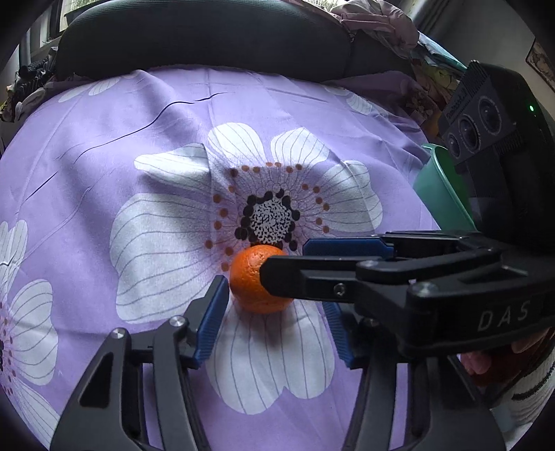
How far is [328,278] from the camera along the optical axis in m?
0.073

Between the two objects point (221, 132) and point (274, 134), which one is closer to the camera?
point (221, 132)

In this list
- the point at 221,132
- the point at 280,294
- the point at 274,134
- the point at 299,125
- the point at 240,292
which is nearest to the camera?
the point at 280,294

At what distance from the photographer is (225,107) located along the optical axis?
0.774 ft

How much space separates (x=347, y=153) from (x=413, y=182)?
0.137 metres

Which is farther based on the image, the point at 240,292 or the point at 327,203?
the point at 327,203

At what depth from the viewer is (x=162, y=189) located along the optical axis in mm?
128

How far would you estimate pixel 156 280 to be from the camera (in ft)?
0.327

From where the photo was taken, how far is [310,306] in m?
0.144

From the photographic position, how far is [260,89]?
0.957ft

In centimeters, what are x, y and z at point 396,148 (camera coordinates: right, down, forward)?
(20.1, -13.3, 30.3)

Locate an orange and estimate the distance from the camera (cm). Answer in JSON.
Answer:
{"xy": [253, 284], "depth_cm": 11.1}

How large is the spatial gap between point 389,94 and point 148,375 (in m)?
0.744

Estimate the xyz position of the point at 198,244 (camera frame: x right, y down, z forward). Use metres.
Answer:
(-0.052, 0.012, 0.132)

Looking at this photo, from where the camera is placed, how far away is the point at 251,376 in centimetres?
10.1

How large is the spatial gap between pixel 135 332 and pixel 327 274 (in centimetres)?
9.6

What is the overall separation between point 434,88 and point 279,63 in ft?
1.913

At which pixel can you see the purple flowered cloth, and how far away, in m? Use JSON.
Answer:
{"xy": [138, 138], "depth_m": 0.172}

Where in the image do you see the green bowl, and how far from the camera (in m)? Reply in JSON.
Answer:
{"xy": [441, 187], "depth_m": 0.187}

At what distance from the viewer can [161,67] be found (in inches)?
11.19
